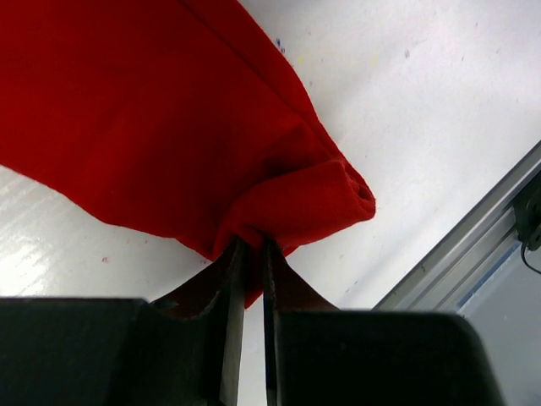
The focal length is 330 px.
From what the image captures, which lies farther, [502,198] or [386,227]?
[502,198]

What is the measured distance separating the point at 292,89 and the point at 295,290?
0.081 meters

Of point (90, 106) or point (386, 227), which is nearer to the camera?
point (90, 106)

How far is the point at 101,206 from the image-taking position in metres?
0.120

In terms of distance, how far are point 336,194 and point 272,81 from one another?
1.98 inches

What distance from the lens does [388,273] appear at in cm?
22.7

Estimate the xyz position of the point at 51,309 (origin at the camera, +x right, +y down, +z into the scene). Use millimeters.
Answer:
(-22, 10, 33)

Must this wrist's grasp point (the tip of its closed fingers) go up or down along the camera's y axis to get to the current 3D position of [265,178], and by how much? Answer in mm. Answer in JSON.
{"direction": "up", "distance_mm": 29}

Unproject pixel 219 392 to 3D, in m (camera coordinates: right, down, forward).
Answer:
(-0.011, 0.042, 0.074)

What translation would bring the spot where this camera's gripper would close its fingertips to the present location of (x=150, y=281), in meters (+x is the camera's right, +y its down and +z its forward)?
(-0.048, 0.017, 0.001)

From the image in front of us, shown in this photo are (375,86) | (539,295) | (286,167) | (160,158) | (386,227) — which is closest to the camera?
(160,158)

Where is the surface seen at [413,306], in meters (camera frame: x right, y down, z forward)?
(0.111, 0.078, 0.253)

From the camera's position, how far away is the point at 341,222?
0.391 ft

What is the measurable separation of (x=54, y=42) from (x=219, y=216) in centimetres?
8.0

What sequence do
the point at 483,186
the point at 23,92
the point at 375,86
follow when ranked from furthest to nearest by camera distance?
the point at 483,186 > the point at 375,86 > the point at 23,92

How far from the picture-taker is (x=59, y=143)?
4.12 inches

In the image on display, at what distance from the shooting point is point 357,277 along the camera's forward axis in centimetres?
21.3

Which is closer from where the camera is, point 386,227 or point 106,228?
point 106,228

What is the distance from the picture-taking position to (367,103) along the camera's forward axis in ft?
0.557

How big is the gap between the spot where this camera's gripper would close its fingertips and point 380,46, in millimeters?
114

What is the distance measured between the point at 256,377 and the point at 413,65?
20.3cm

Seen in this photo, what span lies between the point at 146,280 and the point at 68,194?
0.172 ft

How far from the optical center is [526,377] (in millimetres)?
435

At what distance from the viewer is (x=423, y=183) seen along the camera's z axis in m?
0.210

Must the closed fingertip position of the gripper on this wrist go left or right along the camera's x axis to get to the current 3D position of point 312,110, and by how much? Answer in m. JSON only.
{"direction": "right", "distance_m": 0.024}

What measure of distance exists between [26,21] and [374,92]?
14.4cm

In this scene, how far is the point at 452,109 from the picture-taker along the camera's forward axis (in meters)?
0.199
